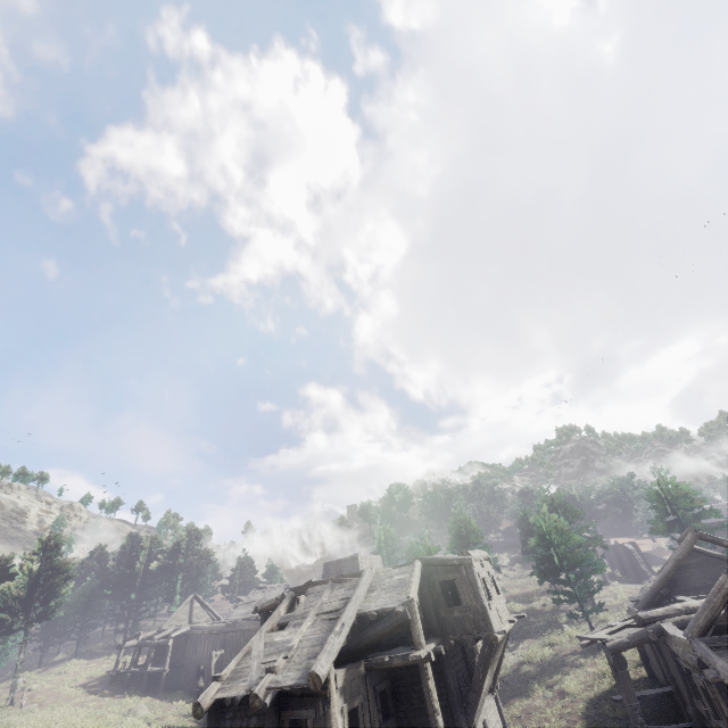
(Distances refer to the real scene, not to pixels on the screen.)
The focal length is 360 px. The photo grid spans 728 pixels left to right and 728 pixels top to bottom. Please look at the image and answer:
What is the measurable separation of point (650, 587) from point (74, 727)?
32.6 m

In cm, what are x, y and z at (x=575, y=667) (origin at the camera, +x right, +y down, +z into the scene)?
(1386, 1991, 2391)

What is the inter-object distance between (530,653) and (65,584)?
1824 inches

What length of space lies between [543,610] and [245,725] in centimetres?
3826

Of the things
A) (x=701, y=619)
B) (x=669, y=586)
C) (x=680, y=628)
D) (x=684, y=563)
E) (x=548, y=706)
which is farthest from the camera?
(x=684, y=563)

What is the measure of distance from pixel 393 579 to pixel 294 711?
18.8 feet

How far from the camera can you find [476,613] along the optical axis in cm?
1493

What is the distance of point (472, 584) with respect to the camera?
50.3 feet

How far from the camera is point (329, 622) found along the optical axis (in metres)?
14.6

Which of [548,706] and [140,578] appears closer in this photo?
[548,706]

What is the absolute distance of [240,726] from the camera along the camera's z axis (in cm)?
1250

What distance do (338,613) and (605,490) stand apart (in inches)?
3174

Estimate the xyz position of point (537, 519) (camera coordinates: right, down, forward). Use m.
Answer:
(14.55, 13.02, 30.53)

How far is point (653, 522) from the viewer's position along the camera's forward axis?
113 feet

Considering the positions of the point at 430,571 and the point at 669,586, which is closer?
the point at 430,571

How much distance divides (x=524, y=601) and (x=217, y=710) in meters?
42.5

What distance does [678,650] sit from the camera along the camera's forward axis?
13.3m

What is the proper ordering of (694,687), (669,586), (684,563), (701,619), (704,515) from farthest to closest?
(704,515), (684,563), (669,586), (694,687), (701,619)

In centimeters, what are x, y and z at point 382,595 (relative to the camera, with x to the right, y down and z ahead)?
(78, 960, 1510)

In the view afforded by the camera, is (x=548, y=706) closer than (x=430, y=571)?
No

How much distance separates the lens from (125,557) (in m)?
63.6

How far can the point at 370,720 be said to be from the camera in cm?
1301

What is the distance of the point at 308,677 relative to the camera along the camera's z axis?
11.6 m
